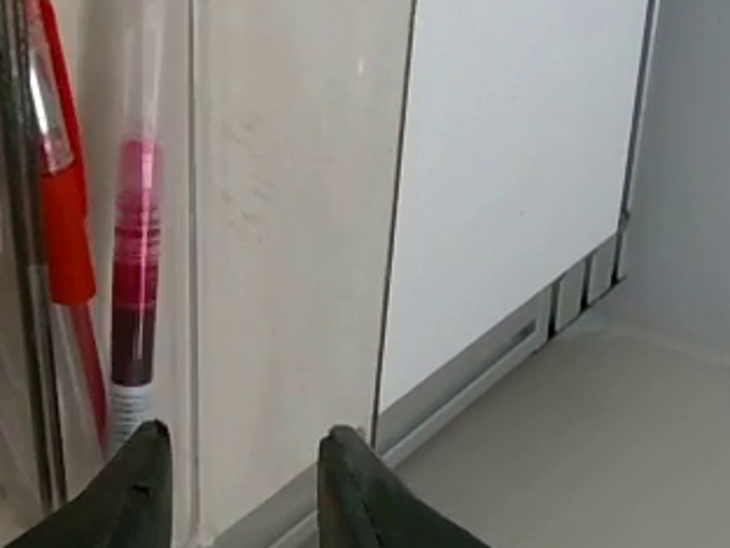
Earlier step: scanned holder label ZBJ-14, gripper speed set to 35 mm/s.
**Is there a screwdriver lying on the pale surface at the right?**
No, nothing like that there.

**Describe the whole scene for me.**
Two dark gripper fingertips poke in from the bottom edge, in front of a clear holder with red and pink pens at the left. A flat white panel with a grey lower edge takes up the middle and right. The pale surface at the lower right looks empty.

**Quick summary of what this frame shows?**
A close-up from the gripper of pens standing in a clear holder, beside a white panel and a pale surface.

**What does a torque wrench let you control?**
It lets you tighten a fastener to a set torque.

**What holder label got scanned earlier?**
ZBJ-14

**Which of the red pen located at [54, 211] and the surface at [714, 45] is at the greater distance from the camera? Answer in a sentence.**
The surface at [714, 45] is further away.

**Out of the surface at [367, 385] and the crimson-barrelled pen located at [131, 257], which is closer in? Answer in a sentence.**
The closer one is the crimson-barrelled pen located at [131, 257].

